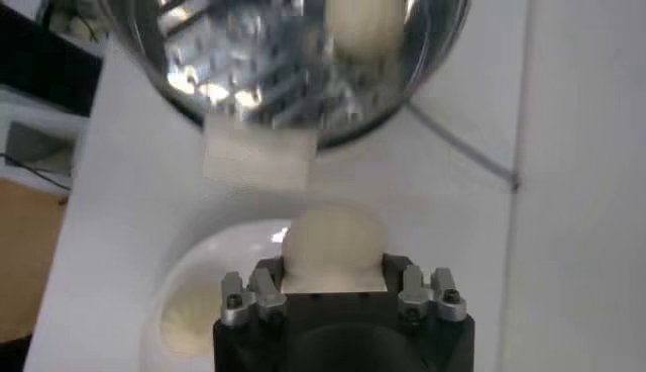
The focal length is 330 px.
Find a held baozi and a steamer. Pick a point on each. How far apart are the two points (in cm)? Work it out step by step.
Held baozi: at (334, 243), depth ≈ 22.6 cm
Steamer: at (252, 62), depth ≈ 30.9 cm
Offset across the image ≈ 17.2 cm
Depth offset = 30.9 - 22.6 = 8.3 cm
Straight-line distance = √(offset across the image² + depth offset²) = √(17.2² + 8.3²) = 19.1 cm
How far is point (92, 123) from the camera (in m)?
0.43
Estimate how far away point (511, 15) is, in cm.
52.0
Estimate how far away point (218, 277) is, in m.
0.41
